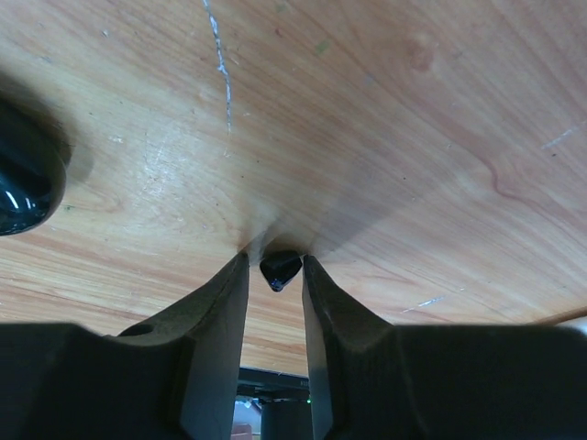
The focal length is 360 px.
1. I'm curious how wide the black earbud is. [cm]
1.7
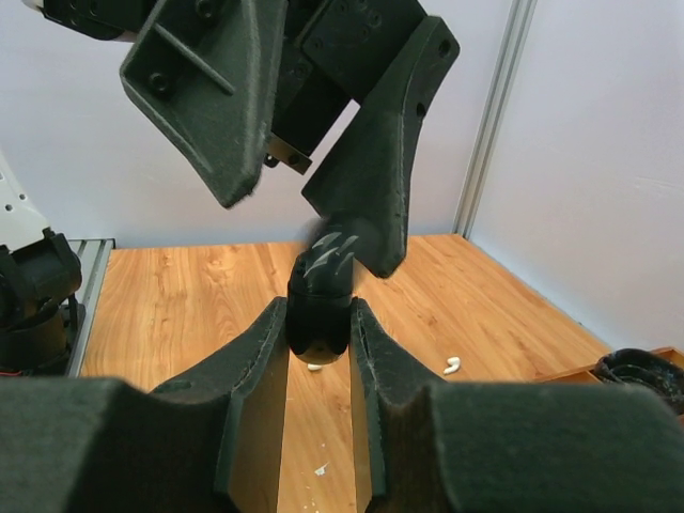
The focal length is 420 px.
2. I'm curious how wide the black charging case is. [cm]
2.0
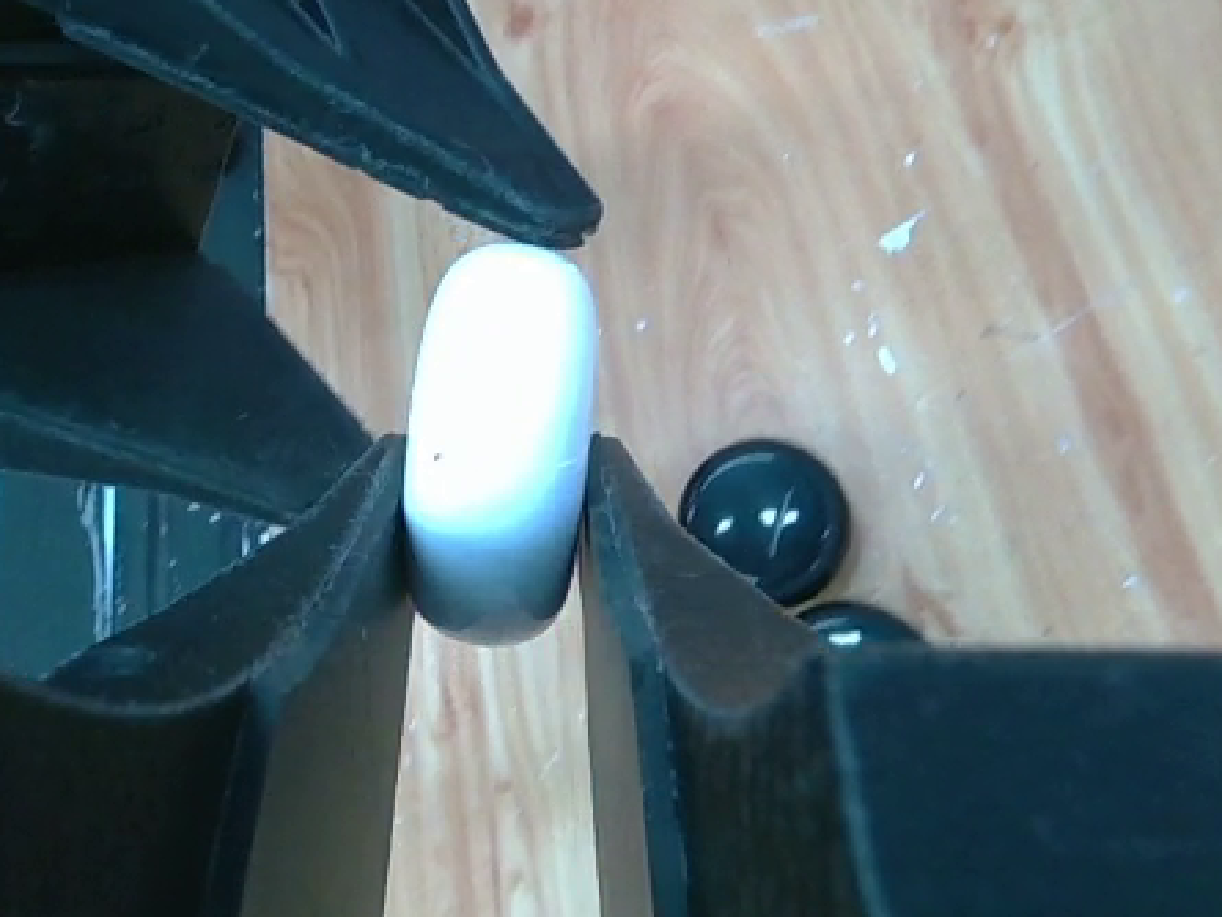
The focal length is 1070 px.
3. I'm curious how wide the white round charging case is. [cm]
1.9
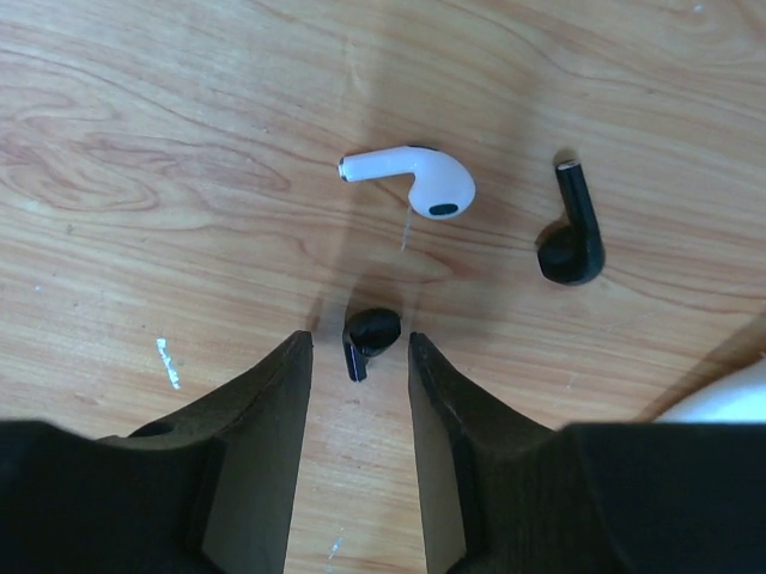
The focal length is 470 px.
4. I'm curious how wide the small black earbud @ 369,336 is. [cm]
1.4
